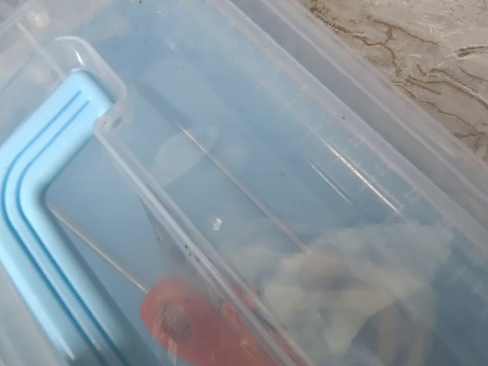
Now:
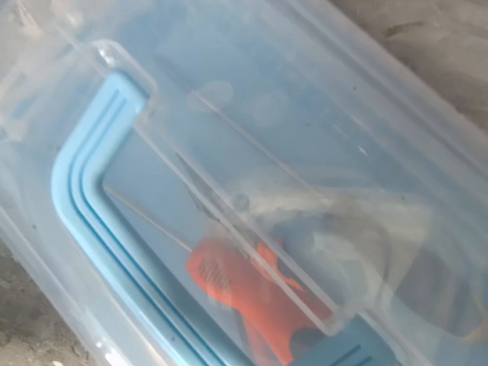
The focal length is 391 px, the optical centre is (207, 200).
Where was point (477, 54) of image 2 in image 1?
out of view
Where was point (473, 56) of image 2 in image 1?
out of view
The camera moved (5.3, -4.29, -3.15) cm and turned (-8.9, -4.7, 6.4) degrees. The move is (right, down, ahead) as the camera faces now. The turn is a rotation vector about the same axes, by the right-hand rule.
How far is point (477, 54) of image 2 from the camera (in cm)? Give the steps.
In image 1: out of view, so can't triangulate
Estimated depth ≈ 23.6 cm
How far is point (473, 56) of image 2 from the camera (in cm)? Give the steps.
In image 1: out of view, so can't triangulate
Estimated depth ≈ 23.6 cm
